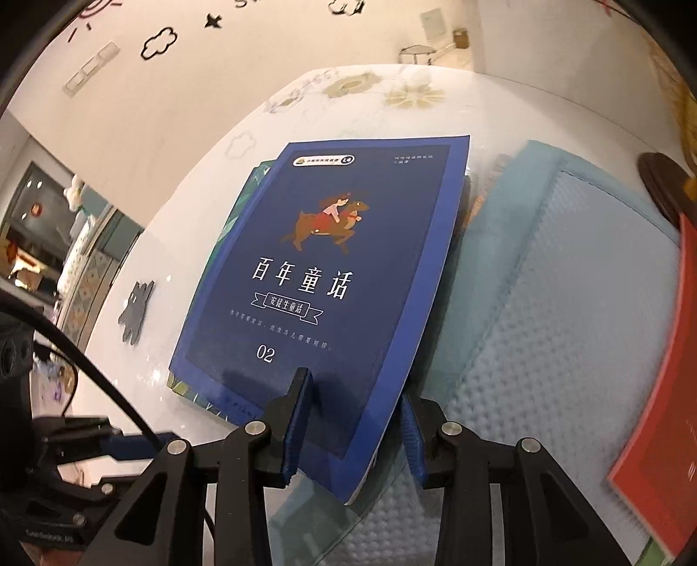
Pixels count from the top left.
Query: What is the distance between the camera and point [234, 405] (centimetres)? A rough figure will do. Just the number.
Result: 13
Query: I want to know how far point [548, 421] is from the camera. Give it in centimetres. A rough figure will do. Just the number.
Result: 9
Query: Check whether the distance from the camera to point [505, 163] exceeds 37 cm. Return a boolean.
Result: false
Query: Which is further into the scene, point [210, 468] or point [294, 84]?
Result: point [294, 84]
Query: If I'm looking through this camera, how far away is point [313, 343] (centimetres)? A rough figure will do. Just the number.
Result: 13
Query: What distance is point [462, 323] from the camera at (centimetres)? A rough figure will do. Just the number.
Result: 12
